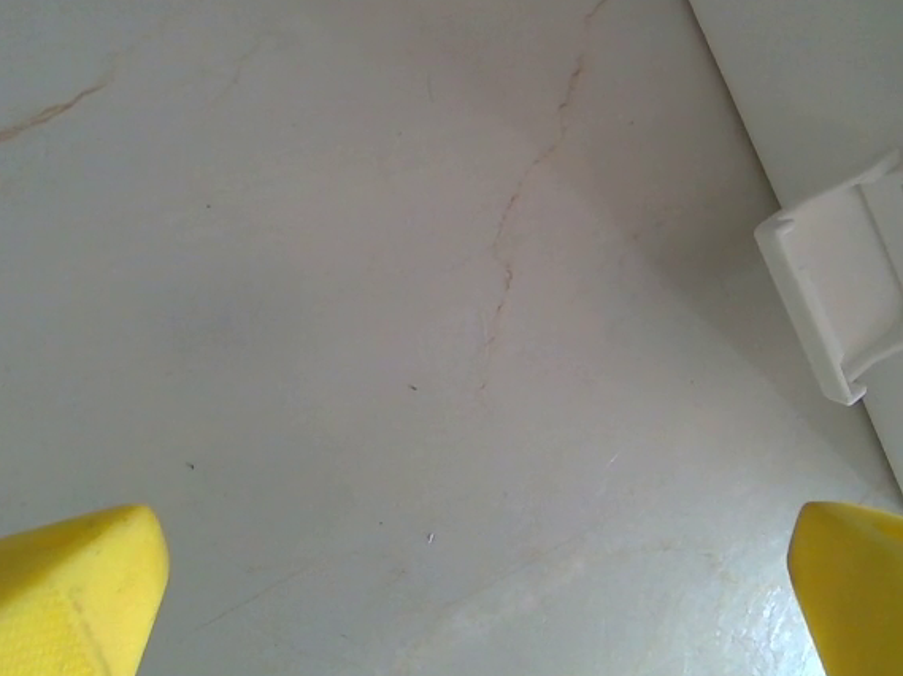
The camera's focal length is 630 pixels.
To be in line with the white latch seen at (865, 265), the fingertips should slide four inches right.
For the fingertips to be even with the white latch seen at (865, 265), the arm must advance three inches.
